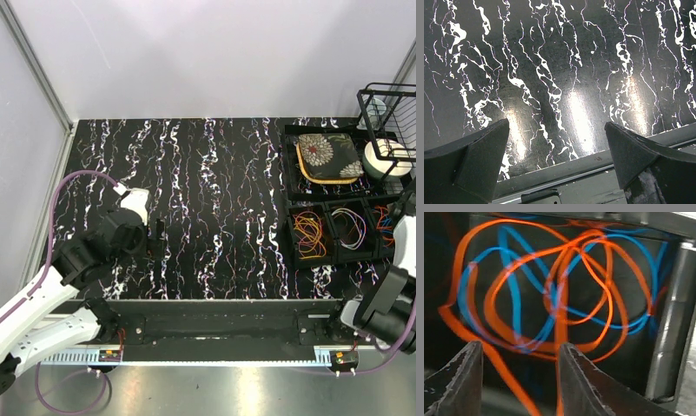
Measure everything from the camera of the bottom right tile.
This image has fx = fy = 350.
[INFO] range to the bin near column 682, row 328: 212 mm
[INFO] Distance (the bin near column 682, row 328, the surface at column 589, row 314): 68 mm
[INFO] extra depth of the surface at column 670, row 351 over the surface at column 587, row 391: 120 mm
[INFO] the surface at column 605, row 394 to the surface at column 670, row 351 straight line: 133 mm
[INFO] proximity winner the surface at column 605, row 394 vs the surface at column 685, row 212: the surface at column 605, row 394
[INFO] the surface at column 523, row 332 camera distance: 273 mm
[INFO] d(the surface at column 523, row 332, the surface at column 587, row 391): 183 mm
[INFO] the surface at column 605, row 328 depth from viewpoint: 256 mm
